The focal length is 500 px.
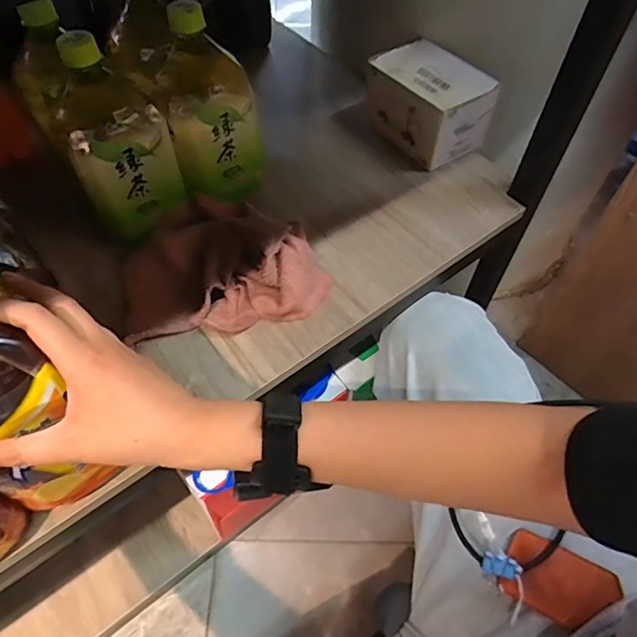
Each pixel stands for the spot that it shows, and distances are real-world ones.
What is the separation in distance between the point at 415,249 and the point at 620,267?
35.9 centimetres

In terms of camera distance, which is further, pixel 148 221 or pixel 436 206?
pixel 436 206

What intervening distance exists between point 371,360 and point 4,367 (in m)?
0.43

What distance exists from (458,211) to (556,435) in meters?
0.36

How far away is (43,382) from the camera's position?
291 mm

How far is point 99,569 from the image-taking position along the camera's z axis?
0.69 metres

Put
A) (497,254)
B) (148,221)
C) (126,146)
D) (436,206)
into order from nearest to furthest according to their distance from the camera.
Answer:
(126,146), (148,221), (436,206), (497,254)

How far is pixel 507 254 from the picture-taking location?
71.0cm

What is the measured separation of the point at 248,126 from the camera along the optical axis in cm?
51.9

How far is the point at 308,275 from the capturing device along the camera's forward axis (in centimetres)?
49.8

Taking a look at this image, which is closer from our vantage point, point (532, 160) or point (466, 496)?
point (466, 496)

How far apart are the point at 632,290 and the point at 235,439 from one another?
25.60 inches

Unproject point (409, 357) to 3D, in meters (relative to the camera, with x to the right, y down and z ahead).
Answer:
(0.097, 0.042, 0.538)

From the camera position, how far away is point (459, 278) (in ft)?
2.39

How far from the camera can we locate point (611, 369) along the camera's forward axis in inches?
32.26

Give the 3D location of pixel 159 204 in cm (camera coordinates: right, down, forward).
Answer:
(-16.8, -12.0, 52.9)

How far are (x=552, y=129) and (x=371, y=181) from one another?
0.21 meters

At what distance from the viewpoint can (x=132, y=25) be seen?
0.51 m

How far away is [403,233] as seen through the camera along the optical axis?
562 mm

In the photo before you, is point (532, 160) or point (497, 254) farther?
point (497, 254)

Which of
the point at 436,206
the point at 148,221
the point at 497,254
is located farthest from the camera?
the point at 497,254

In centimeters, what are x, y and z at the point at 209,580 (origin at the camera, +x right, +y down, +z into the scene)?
(-16.2, 38.7, 74.3)

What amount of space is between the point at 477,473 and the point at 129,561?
578 millimetres
